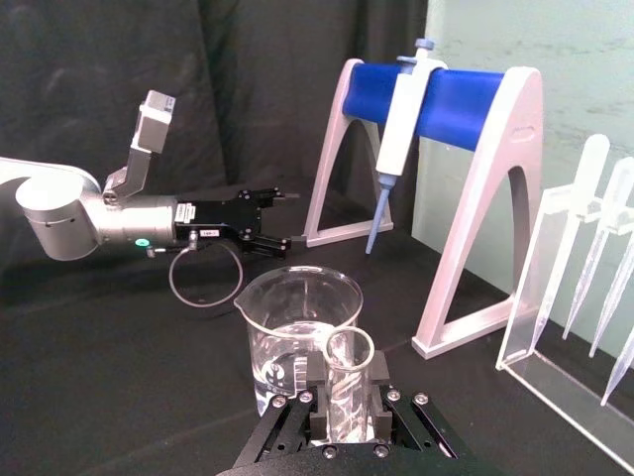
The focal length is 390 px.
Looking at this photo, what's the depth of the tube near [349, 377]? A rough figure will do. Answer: ~140 millimetres
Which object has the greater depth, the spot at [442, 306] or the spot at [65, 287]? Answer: the spot at [65, 287]
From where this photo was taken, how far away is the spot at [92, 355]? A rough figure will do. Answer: ~411 millimetres
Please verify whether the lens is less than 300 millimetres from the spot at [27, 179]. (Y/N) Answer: N
